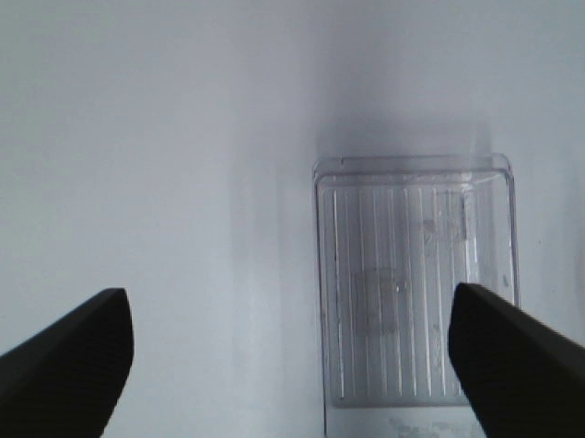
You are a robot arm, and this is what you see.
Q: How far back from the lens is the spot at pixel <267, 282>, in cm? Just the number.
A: 35.7
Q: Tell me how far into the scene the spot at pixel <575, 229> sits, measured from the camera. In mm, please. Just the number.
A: 354
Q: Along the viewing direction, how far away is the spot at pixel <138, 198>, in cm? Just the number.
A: 35.7
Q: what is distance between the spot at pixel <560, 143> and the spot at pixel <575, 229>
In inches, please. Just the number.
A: 2.7
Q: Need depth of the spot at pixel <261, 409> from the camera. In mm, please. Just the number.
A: 359
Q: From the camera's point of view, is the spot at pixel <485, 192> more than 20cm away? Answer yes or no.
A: yes
